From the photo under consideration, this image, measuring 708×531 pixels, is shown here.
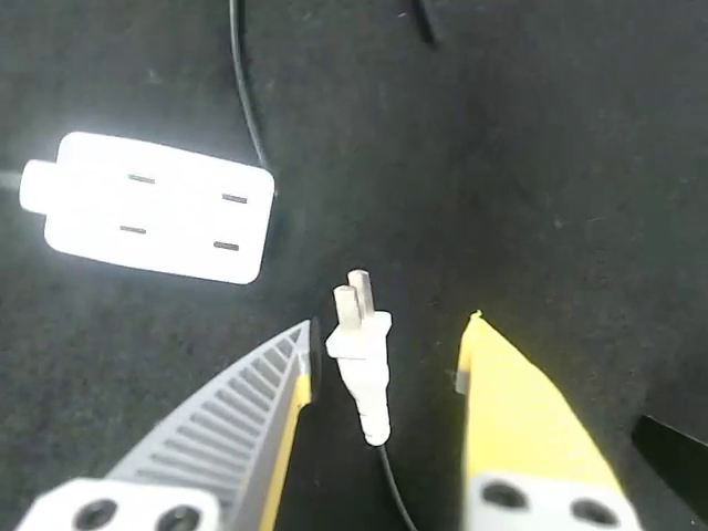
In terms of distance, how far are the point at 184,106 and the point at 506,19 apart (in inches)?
4.41

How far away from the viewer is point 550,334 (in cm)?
18.5

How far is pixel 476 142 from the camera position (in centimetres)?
17.0

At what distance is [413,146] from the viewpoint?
0.534 feet

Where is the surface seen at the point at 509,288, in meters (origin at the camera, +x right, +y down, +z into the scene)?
(0.059, 0.010, 0.178)

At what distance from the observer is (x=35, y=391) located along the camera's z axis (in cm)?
13.0

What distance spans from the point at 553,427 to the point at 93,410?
114mm

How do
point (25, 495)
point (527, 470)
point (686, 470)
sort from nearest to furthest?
point (527, 470) < point (25, 495) < point (686, 470)

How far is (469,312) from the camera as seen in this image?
173 mm

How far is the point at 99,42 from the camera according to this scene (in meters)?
0.131

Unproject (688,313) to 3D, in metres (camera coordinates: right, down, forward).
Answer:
(0.143, 0.022, 0.208)

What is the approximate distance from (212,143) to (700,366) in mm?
216

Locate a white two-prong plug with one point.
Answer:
(362, 349)

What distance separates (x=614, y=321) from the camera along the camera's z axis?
0.638 feet

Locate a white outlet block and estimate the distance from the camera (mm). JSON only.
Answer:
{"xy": [155, 221], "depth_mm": 121}

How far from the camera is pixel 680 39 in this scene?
0.657 ft

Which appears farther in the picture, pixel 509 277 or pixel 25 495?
pixel 509 277

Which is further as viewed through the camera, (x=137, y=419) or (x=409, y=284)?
(x=409, y=284)

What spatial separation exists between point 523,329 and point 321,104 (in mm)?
105
